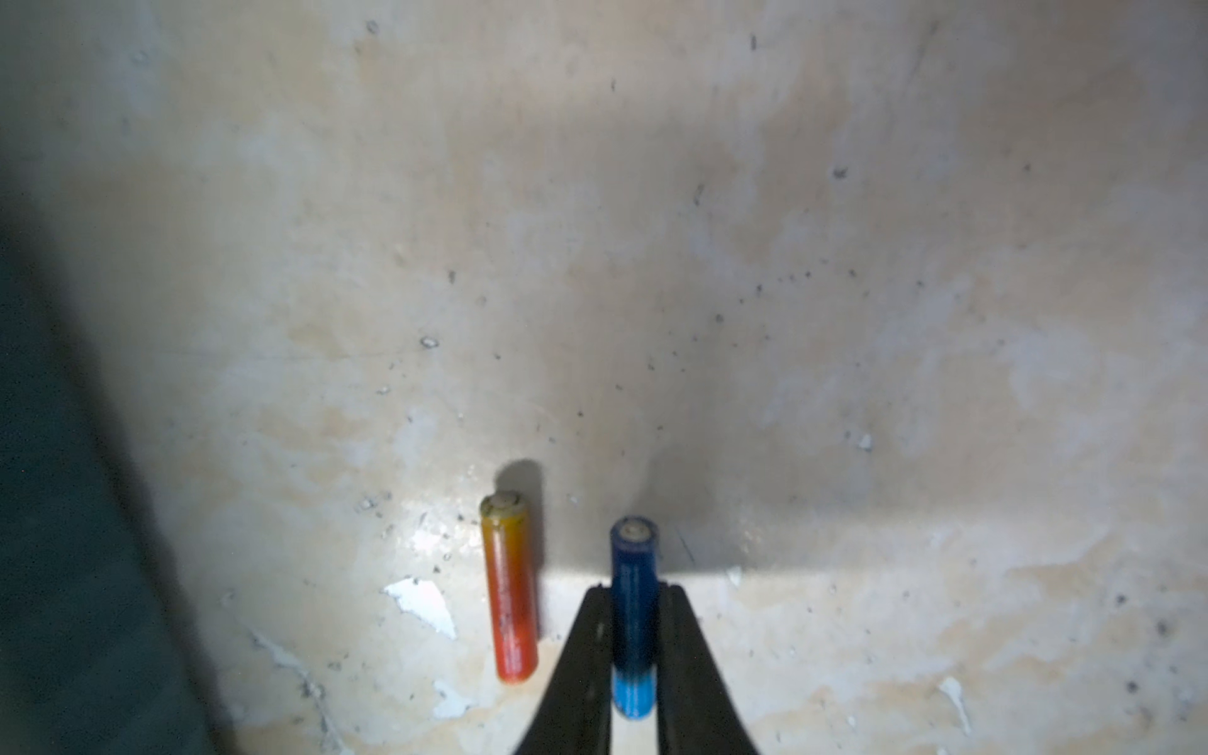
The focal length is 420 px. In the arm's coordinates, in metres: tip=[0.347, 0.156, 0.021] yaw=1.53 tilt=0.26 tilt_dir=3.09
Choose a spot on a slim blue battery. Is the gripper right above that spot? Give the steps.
Slim blue battery: at (634, 555)
Where the gripper would land: (617, 613)
Error right in the image ≈ 0.003 m
Error up in the image ≈ 0.017 m
Image right, in the arm's axes = (cos(yaw), sin(yaw)) = (cos(1.53), sin(1.53)) = (0.041, 0.999)
Image up, in the arm's axes = (-sin(yaw), cos(yaw)) = (-0.999, 0.041)
Move = error right × image right + error up × image up = 0.003 × (0.041, 0.999) + 0.017 × (-0.999, 0.041) = (-0.017, 0.004) m
New position = tip + move = (0.347, 0.156) + (-0.017, 0.004) = (0.330, 0.160) m
Length of the move = √((-0.017)² + 0.004²) = 0.017 m
Lined up (within 0.02 m)? 0.017 < 0.02, so yes
